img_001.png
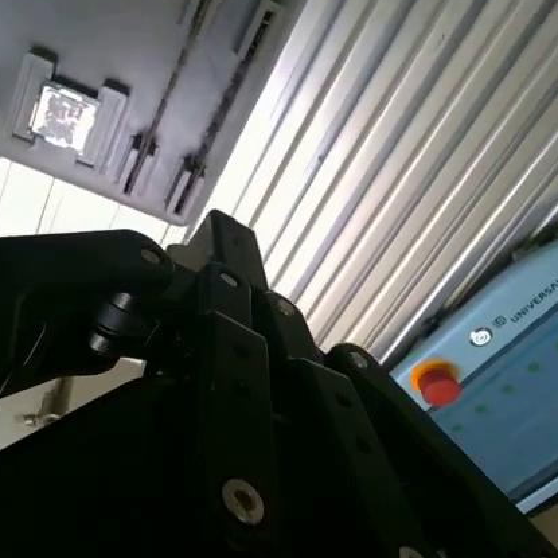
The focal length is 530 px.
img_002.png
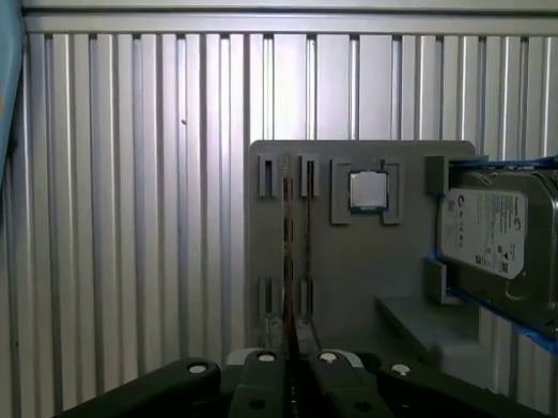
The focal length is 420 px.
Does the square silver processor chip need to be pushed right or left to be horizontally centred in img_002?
left
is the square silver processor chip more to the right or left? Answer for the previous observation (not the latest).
left
